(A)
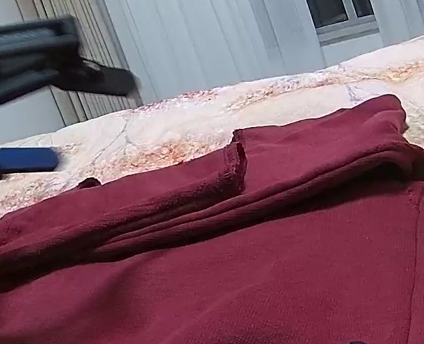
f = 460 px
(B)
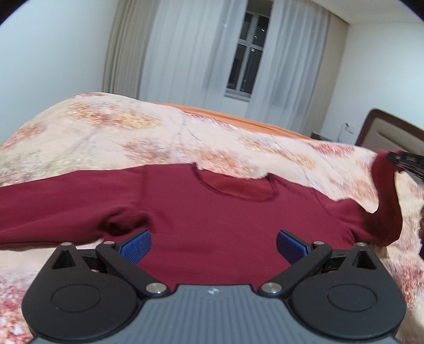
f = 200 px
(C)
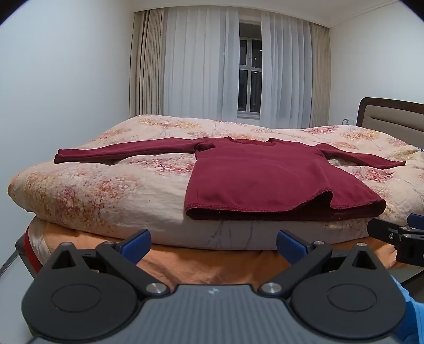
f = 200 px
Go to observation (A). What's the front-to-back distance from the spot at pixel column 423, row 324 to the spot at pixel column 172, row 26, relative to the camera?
2574 millimeters
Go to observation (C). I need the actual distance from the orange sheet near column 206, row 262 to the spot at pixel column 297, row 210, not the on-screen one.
156 millimeters
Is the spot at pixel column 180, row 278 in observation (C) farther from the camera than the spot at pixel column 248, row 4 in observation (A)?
Nope
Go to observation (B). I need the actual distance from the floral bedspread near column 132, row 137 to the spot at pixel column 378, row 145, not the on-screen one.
2018 millimeters
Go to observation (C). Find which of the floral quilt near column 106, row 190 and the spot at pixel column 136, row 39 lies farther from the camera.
The spot at pixel column 136, row 39
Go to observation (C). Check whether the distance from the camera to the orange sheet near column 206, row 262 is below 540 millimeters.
Yep
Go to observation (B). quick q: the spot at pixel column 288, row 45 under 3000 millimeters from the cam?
Yep
